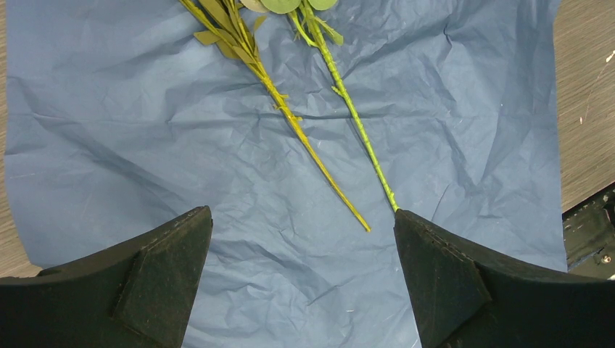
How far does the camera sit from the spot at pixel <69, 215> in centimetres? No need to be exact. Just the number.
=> 25
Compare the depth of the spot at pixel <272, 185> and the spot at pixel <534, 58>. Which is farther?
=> spot at pixel <534, 58>
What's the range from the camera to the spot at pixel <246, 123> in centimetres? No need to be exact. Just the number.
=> 29
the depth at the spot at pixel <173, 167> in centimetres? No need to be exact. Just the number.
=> 28
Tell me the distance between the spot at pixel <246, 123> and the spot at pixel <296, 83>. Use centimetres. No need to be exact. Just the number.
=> 6
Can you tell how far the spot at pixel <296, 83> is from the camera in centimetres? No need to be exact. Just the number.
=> 30
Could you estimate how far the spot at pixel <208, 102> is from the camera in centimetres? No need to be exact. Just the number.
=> 29
